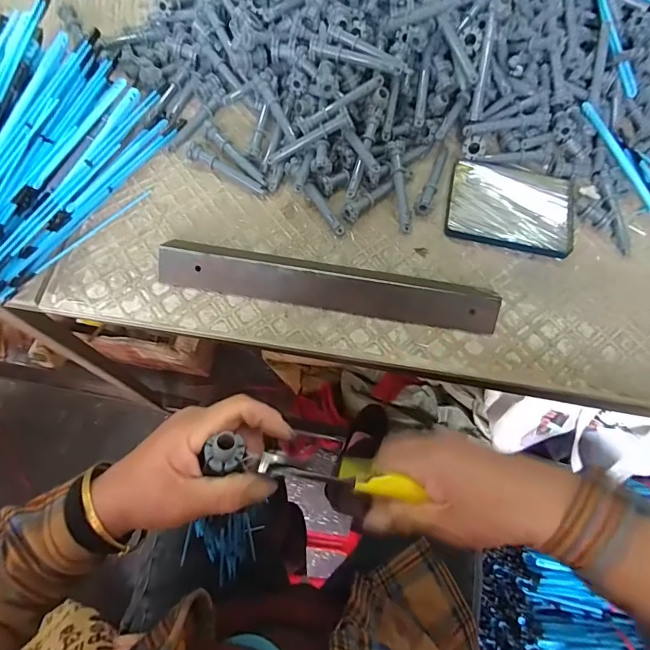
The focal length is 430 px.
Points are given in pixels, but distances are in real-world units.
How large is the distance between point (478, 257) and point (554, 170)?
0.138 m

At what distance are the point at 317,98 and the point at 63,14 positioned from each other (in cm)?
33.9

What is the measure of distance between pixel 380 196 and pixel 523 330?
0.195 m

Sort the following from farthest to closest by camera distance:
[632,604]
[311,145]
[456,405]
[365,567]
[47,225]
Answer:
[456,405]
[365,567]
[311,145]
[47,225]
[632,604]

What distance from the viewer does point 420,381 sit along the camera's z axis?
1.027 m

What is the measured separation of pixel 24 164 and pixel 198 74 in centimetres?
22.0

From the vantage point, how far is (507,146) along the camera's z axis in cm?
48.4

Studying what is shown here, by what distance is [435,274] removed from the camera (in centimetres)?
43.2

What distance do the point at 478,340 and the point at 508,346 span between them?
28 mm

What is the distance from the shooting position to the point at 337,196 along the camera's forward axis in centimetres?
45.9

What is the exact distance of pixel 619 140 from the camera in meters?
0.478

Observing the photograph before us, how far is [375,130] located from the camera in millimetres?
457

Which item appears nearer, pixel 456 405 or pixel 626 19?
pixel 626 19

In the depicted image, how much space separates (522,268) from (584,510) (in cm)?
26.1

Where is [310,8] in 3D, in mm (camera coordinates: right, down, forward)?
(-16, -342, 470)

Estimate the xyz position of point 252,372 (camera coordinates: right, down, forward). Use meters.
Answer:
(-0.187, 0.122, 1.123)

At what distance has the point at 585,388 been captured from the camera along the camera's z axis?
0.387 m

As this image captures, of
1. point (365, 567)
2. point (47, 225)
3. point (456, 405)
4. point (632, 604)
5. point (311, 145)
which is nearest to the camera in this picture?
point (632, 604)

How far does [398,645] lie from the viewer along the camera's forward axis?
38.2 cm

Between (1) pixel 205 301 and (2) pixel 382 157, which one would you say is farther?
(2) pixel 382 157

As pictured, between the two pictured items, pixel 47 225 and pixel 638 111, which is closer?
pixel 47 225

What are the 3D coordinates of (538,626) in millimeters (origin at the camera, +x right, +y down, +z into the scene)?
(344, 484, 699)

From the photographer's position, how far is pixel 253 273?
399mm
